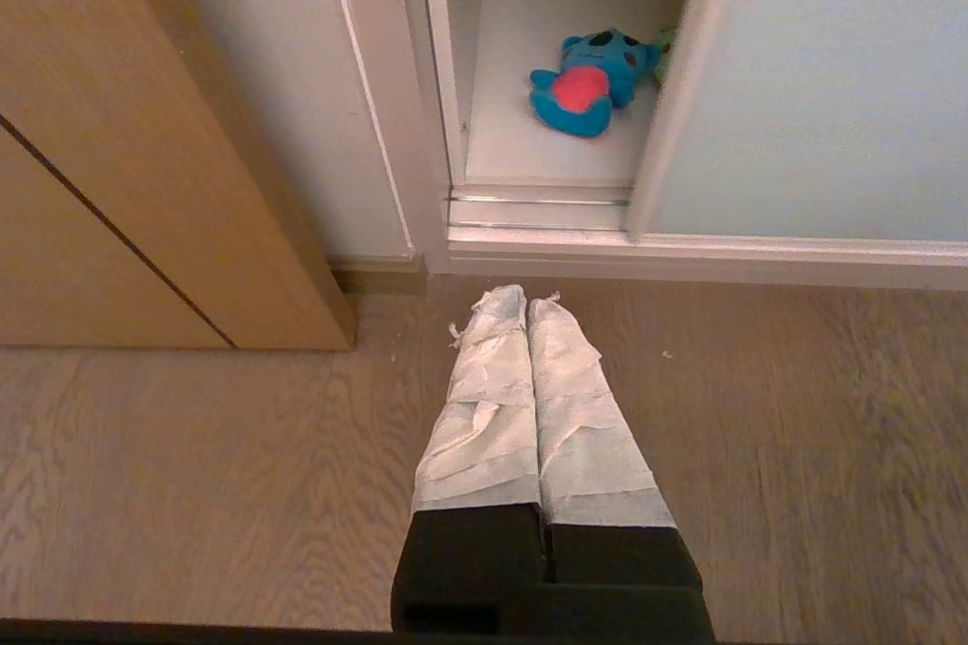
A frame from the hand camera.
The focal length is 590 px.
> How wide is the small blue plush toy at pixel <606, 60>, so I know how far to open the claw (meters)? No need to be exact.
My estimate is 0.16 meters.
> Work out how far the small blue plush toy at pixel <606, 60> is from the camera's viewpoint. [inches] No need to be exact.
Approximately 31 inches.
